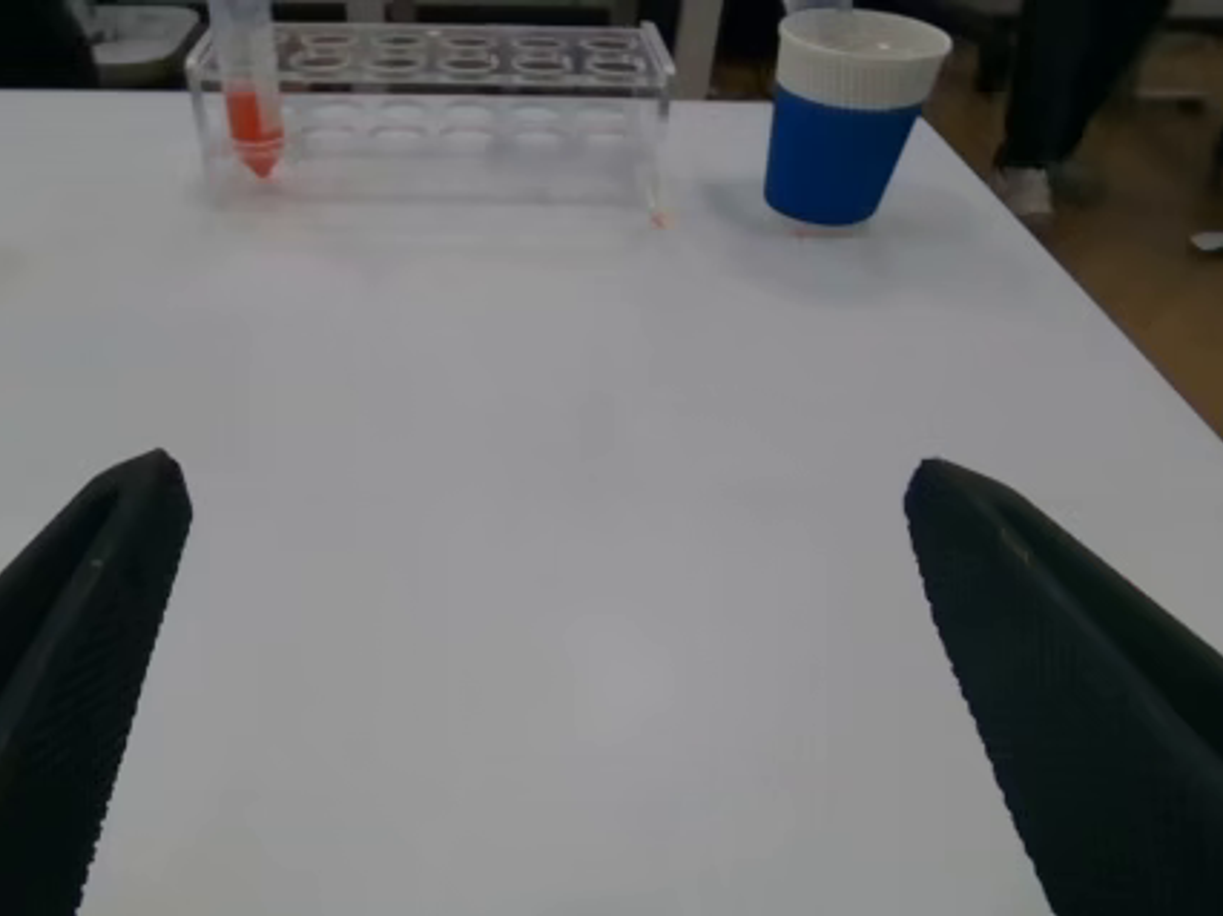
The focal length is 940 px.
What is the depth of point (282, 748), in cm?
26.0
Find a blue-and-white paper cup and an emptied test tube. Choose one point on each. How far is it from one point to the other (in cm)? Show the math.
Blue-and-white paper cup: pixel (859, 73), depth ≈ 41.6 cm
Emptied test tube: pixel (251, 41), depth ≈ 44.8 cm
Gap across the image ≈ 28.3 cm
Depth gap = 44.8 - 41.6 = 3.2 cm
Total distance = sqrt(gap across the image^2 + depth gap^2) = sqrt(28.3^2 + 3.2^2) = 28.5 cm
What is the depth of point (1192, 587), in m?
0.31
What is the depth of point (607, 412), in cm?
37.3
